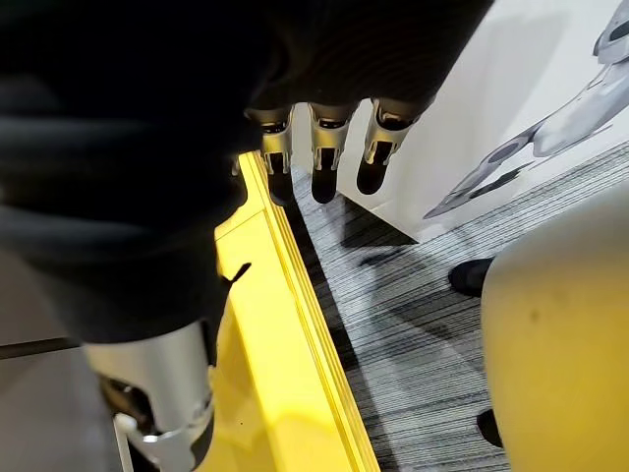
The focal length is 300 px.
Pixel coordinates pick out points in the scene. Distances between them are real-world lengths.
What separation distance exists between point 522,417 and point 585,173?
0.501m

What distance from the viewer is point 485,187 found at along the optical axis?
38.7 centimetres

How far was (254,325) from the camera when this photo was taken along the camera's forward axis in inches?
20.14

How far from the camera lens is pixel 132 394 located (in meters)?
0.067

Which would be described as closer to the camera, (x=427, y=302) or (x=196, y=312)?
(x=196, y=312)

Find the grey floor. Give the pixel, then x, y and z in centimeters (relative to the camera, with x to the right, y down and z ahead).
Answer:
(413, 324), at (21.1, 15.0, 58.7)

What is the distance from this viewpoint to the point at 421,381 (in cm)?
57.7

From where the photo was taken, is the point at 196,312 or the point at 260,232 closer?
the point at 196,312

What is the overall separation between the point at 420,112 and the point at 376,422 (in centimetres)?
67.4

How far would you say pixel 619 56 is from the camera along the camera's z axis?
0.611 ft

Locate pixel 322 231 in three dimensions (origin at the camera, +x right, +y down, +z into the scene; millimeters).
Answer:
(38, -38, 686)

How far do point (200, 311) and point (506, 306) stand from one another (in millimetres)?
148

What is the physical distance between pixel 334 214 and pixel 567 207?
406 millimetres

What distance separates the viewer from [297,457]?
1.512ft

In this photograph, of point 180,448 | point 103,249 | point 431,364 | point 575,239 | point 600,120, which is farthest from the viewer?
point 431,364

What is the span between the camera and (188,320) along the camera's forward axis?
6.6cm

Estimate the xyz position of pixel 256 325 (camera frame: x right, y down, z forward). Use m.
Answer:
(-0.087, 0.134, 0.510)

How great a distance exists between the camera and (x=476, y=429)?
0.530 metres
